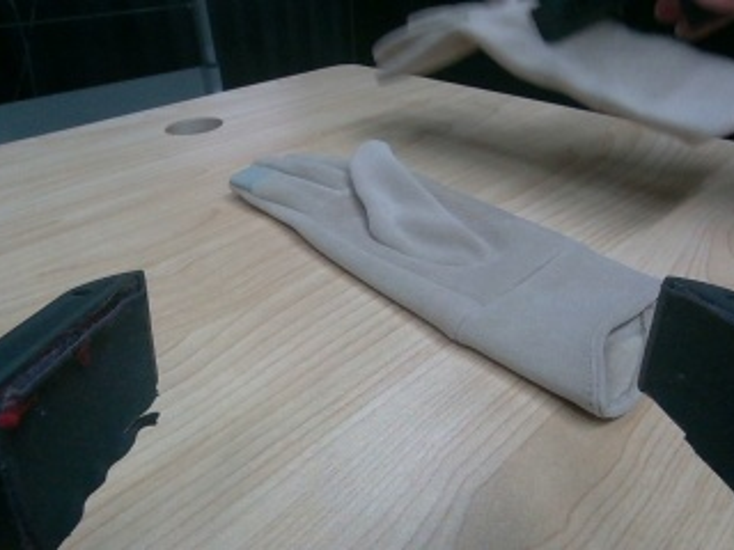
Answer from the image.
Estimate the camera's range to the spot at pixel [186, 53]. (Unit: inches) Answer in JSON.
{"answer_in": 53.9}
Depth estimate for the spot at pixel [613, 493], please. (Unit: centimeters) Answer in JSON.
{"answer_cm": 14.2}
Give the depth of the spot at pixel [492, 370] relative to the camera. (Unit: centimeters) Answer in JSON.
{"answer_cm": 18.2}
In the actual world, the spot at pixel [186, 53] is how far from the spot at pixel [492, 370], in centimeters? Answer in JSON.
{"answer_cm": 146.0}
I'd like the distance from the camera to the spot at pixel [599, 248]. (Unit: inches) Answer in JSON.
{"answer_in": 9.8}
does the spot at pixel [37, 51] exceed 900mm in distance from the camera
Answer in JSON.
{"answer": true}
